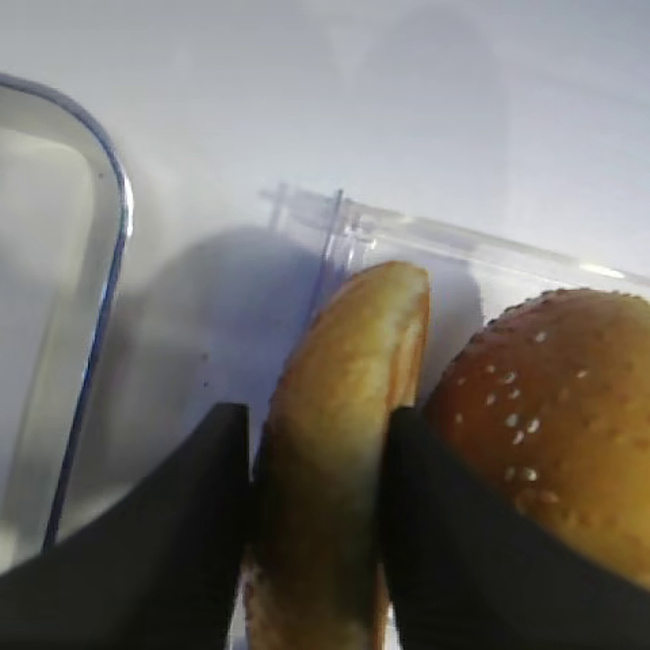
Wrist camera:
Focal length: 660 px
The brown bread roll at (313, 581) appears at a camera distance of 0.103m.
